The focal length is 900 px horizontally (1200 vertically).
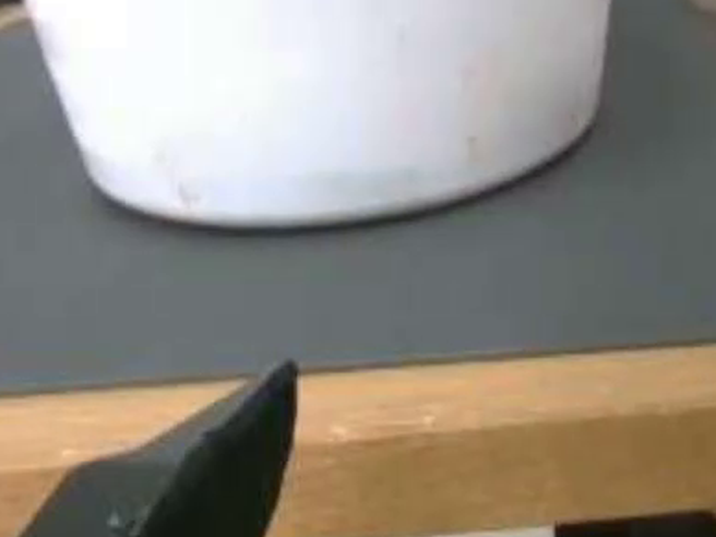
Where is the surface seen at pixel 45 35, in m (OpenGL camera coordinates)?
(-0.093, 0.052, -0.313)

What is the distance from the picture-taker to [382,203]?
28.9 centimetres

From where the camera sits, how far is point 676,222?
26.7 centimetres

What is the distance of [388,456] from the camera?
0.213m

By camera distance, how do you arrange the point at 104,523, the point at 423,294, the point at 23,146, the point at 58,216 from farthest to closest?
the point at 23,146 → the point at 58,216 → the point at 423,294 → the point at 104,523

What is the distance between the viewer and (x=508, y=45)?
0.283 meters

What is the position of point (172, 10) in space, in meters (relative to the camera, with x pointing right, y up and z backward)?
(-0.048, 0.052, -0.271)

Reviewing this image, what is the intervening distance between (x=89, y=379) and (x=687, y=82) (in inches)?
10.21

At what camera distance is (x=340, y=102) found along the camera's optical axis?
0.274m

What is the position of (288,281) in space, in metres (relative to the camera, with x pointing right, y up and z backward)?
(-0.018, -0.003, -0.272)

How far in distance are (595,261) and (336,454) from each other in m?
0.091

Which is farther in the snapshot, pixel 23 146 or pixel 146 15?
pixel 23 146

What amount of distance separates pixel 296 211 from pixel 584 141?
0.374 feet

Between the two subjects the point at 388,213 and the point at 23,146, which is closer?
the point at 388,213

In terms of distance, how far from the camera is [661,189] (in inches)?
11.40

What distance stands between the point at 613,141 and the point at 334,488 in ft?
0.554

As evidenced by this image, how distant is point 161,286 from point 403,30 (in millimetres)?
90

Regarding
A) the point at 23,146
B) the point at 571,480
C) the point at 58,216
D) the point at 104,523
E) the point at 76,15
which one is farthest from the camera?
the point at 23,146

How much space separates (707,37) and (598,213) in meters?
0.190

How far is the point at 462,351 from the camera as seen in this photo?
22.8 cm

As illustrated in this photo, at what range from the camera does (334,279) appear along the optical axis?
0.270 meters

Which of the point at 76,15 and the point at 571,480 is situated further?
the point at 76,15

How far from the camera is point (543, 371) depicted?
0.711 ft
